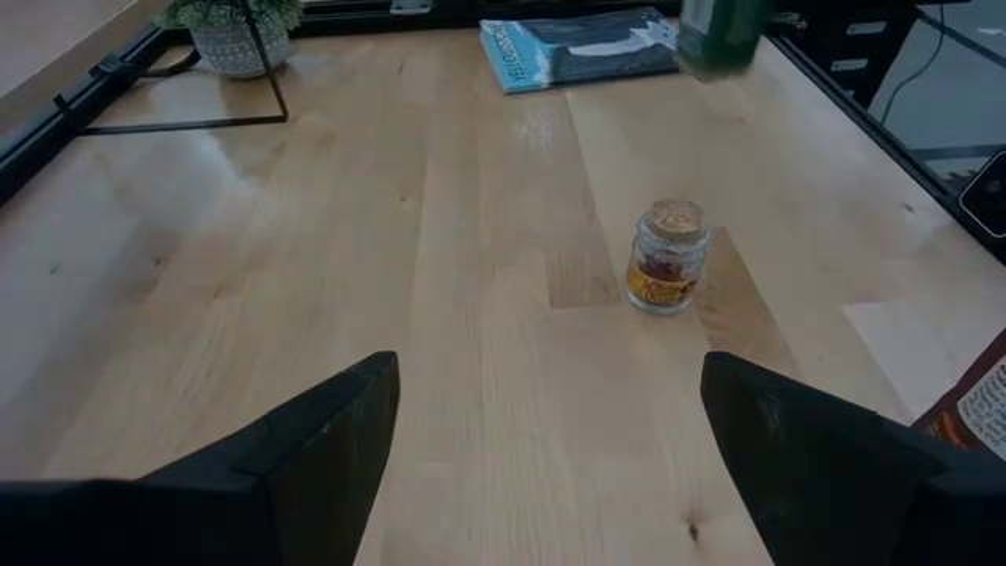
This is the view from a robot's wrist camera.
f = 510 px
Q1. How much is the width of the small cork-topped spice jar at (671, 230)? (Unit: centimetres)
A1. 3.8 cm

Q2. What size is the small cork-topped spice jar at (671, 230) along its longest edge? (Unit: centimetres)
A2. 6.5 cm

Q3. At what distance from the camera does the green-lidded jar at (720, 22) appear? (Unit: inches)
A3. 13.3 in

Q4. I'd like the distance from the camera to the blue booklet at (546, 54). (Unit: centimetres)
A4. 53.9 cm

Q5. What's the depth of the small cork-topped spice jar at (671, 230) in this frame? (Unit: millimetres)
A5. 264 mm

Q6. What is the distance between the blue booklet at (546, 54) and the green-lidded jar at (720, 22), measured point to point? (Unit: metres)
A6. 0.237 m

